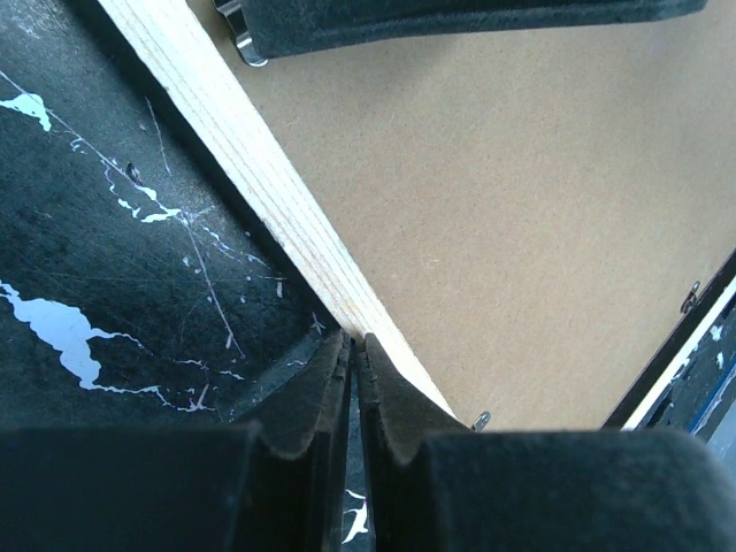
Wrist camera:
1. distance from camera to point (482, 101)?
about 16.4 centimeters
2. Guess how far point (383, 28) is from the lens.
about 9.4 centimeters
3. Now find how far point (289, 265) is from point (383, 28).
about 7.6 centimeters
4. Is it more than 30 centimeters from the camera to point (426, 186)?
no
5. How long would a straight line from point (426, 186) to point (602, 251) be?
about 12.0 centimeters
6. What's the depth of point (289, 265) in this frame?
about 15.0 centimeters
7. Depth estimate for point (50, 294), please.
about 11.5 centimeters
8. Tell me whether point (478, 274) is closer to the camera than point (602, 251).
yes
